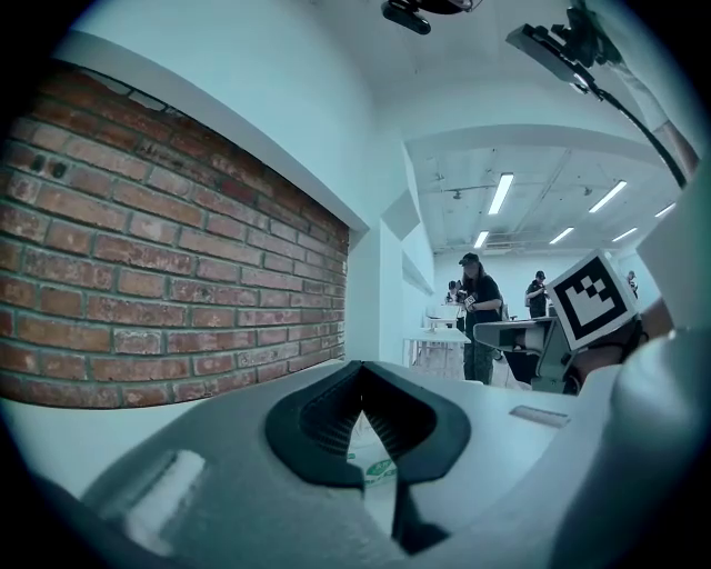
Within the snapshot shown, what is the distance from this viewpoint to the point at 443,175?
2.21 m

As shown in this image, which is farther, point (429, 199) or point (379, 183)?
point (429, 199)

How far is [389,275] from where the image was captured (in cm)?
88.6

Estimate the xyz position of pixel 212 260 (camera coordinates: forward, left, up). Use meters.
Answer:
(0.327, 0.346, 0.052)

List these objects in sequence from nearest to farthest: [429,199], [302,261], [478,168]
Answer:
[302,261]
[478,168]
[429,199]

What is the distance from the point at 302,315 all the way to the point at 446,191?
3149mm

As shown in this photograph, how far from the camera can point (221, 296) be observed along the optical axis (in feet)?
1.13

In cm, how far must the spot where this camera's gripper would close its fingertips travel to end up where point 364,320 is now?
68.6

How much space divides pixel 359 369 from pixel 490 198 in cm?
385.7

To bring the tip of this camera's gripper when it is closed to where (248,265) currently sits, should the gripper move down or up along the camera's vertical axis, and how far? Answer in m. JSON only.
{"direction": "up", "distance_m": 0.101}

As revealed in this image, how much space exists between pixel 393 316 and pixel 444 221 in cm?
357.3

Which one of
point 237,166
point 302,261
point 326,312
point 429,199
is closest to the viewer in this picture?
point 237,166

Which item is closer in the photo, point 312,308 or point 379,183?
point 312,308

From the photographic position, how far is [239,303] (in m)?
0.39

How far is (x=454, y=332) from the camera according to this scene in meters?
1.48

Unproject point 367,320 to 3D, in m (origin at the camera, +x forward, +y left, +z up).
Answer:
(0.777, -0.047, -0.180)

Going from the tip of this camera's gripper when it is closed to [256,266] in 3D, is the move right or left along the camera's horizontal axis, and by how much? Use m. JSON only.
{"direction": "left", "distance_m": 0.296}

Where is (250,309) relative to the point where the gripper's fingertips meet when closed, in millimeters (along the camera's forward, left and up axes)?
(303, 301, -21)

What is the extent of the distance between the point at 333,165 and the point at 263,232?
1.199 feet

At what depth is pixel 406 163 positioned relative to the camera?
80.7 cm

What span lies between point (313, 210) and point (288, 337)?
504 millimetres

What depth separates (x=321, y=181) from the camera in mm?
497

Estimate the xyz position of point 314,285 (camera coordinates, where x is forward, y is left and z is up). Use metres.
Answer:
(0.653, 0.168, -0.010)

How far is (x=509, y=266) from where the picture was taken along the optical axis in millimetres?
3630

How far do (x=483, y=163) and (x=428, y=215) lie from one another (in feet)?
5.19

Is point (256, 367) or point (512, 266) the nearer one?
point (256, 367)

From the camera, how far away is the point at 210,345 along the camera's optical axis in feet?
1.01
